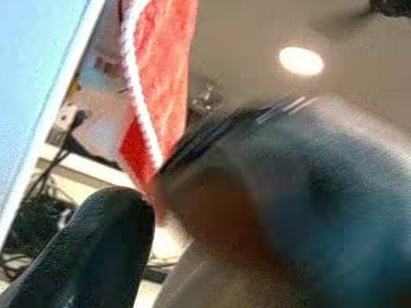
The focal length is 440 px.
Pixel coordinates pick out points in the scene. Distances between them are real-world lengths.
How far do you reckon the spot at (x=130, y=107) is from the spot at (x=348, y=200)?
13.7 inches

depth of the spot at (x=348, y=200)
2.8 inches

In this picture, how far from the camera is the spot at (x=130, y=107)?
15.9 inches

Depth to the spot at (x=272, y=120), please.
3.2 inches

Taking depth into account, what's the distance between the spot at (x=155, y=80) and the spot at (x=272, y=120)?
13.3 inches

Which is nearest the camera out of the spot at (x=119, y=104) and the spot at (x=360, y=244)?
The spot at (x=360, y=244)

